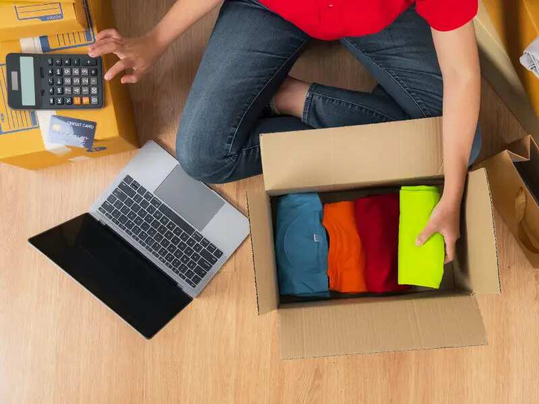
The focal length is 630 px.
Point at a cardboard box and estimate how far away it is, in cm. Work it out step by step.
Location: (362, 172)
Endpoints: (308, 132), (435, 346)
Apparent size = √((435 − 308)² + (346 − 132)²) = 249 px
Physical size ≈ 43.8 cm
Depth = focal length × physical size / apparent size = 630 × 43.8 / 249 = 110.8 cm
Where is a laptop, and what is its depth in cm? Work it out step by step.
Location: (147, 240)
Endpoints: (69, 274), (230, 205)
Apparent size = √((230 − 69)² + (274 − 205)²) = 175 px
Physical size ≈ 37.9 cm
Depth = focal length × physical size / apparent size = 630 × 37.9 / 175 = 136.4 cm
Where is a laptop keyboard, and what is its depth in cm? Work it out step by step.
Location: (161, 231)
Endpoints: (112, 192), (208, 270)
Apparent size = √((208 − 112)² + (270 − 192)²) = 124 px
Physical size ≈ 26.7 cm
Depth = focal length × physical size / apparent size = 630 × 26.7 / 124 = 135.7 cm
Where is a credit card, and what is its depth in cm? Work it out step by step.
Location: (71, 132)
Endpoints: (48, 127), (94, 136)
Apparent size = √((94 − 48)² + (136 − 127)²) = 47 px
Physical size ≈ 9.1 cm
Depth = focal length × physical size / apparent size = 630 × 9.1 / 47 = 122.0 cm
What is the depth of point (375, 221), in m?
1.23
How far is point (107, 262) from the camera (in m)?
1.26
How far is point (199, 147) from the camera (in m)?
1.26
